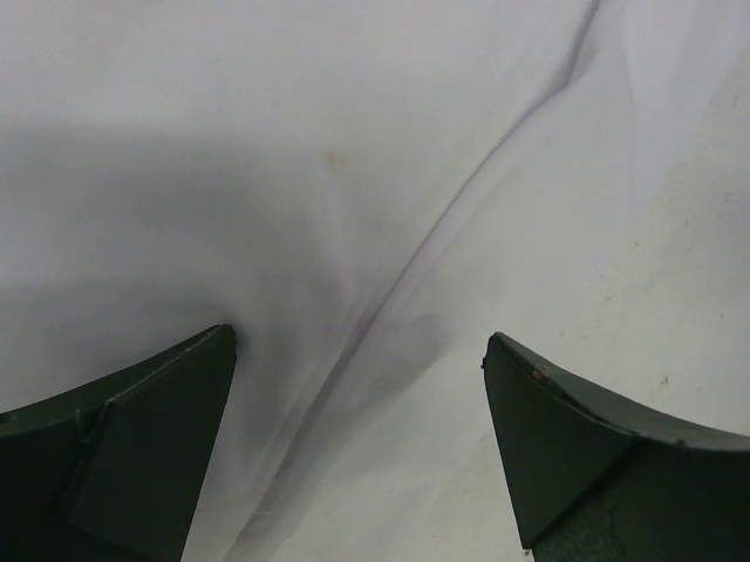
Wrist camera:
Q1. how far do the fingers have to go forward to get to the white cloth at pixel (370, 184)
A1. Roughly 47 mm

Q2. Measure the sideways offset of the white cloth at pixel (370, 184) from the jaws.
A2. 4 mm right

